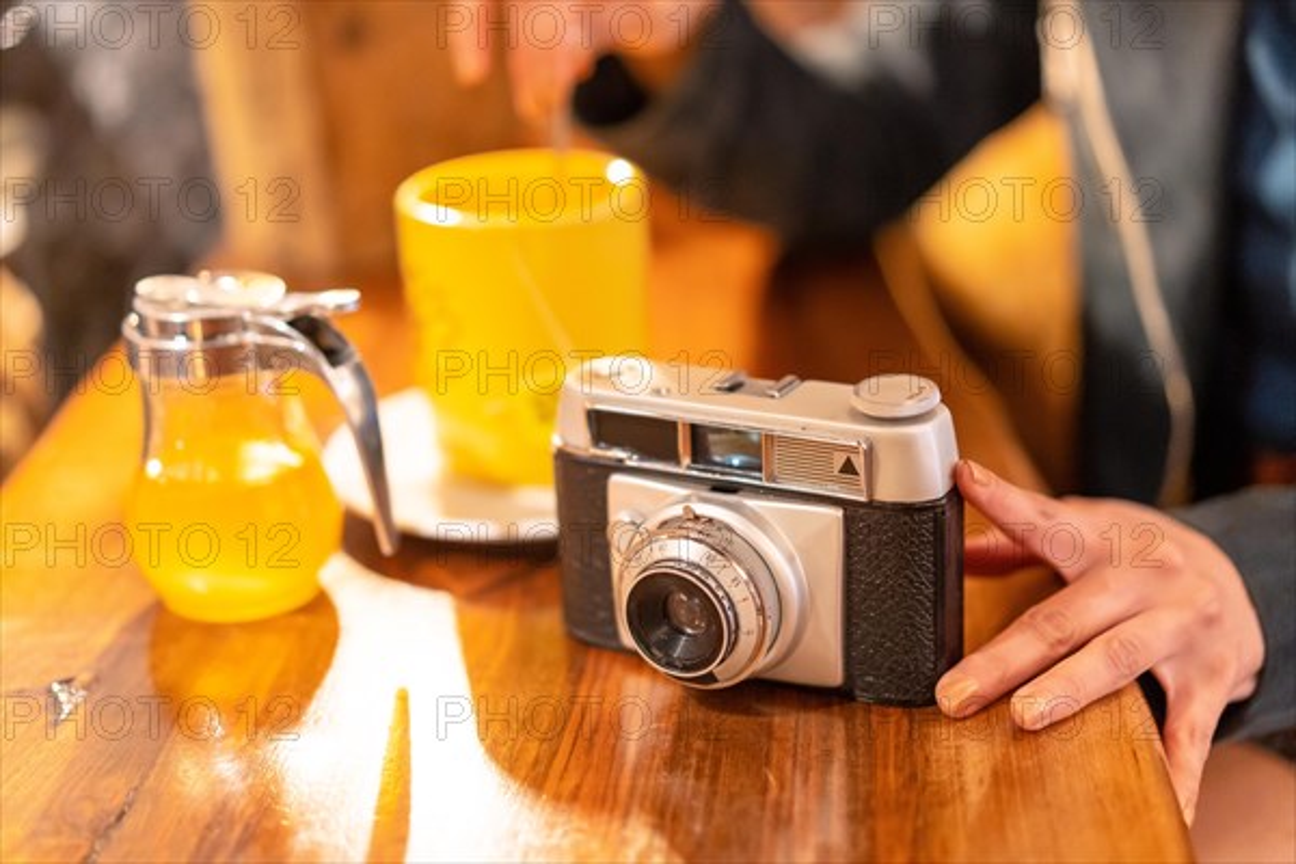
grip width for the vintage camera (metres): 0.12
the yellow mug aperture needed (metres): 0.09
greater camera distance (the white saucer, the camera lens barrel): white saucer
the camera lens barrel width (real) (metres): 0.05
the yellow mug or the vintage camera farther away: yellow mug
